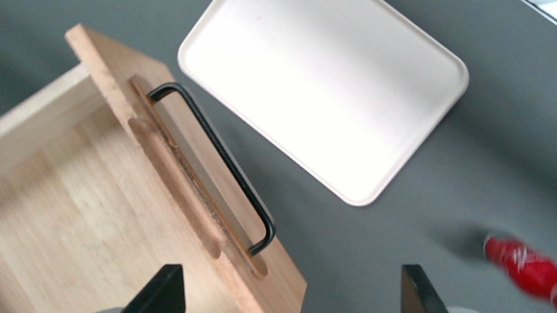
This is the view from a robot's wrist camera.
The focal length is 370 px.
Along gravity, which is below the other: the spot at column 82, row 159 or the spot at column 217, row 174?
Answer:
the spot at column 82, row 159
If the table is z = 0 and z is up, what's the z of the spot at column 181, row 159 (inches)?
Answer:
about 10.8 inches
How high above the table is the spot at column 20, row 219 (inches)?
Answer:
about 8.0 inches
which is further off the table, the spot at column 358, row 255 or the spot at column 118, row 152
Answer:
the spot at column 118, row 152
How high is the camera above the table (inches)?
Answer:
about 22.5 inches
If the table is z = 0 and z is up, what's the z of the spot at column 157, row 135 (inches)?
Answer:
about 11.1 inches
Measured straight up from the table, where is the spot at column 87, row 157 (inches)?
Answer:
about 8.1 inches
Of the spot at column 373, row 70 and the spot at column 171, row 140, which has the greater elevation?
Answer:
the spot at column 171, row 140
